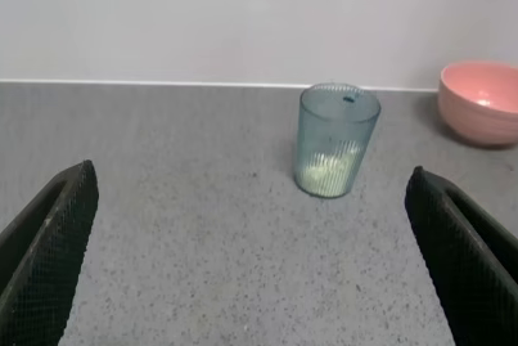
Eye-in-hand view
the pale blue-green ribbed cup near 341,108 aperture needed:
7.4 centimeters.
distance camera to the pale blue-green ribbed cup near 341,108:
47.8 centimeters.
